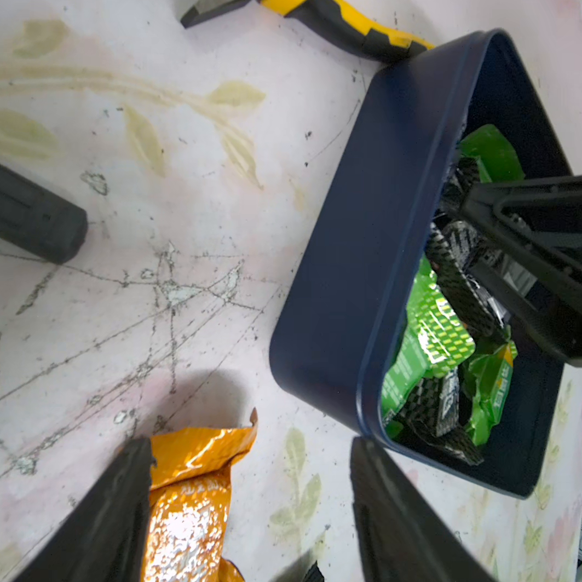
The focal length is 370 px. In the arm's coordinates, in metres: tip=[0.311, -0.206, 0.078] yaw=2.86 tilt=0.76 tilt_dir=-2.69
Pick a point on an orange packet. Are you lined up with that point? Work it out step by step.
Orange packet: pixel (195, 454)
Spot straight below the gripper: (161, 387)
Offset right in the image ≈ 0.006 m
Offset up in the image ≈ -0.019 m
Image right, in the arm's axes = (cos(yaw), sin(yaw)) = (cos(2.86), sin(2.86)) = (-0.961, 0.278)
Image up, in the arm's axes = (-sin(yaw), cos(yaw)) = (-0.278, -0.961)
Move = offset right × image right + offset up × image up = 0.006 × (-0.961, 0.278) + (-0.019) × (-0.278, -0.961) = (0.000, 0.020) m
Goal = tip + move = (0.311, -0.206) + (0.000, 0.020) = (0.311, -0.186) m
Length of the move = √(0.000² + 0.020²) = 0.02000 m
Lined up (within 0.02 m)? 0.02000 ≥ 0.02, so no
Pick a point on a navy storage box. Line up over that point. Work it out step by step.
Navy storage box: pixel (465, 86)
Spot straight below the gripper: (161, 387)
Offset right in the image ≈ 0.110 m
Offset up in the image ≈ 0.115 m
Image right, in the arm's axes = (cos(yaw), sin(yaw)) = (cos(2.86), sin(2.86)) = (-0.961, 0.278)
Image up, in the arm's axes = (-sin(yaw), cos(yaw)) = (-0.278, -0.961)
Move = offset right × image right + offset up × image up = 0.110 × (-0.961, 0.278) + 0.115 × (-0.278, -0.961) = (-0.138, -0.080) m
Goal = tip + move = (0.311, -0.206) + (-0.138, -0.080) = (0.173, -0.286) m
Length of the move = √((-0.138)² + (-0.080)²) = 0.160 m
Lined up already (within 0.02 m)? 0.160 ≥ 0.02, so no
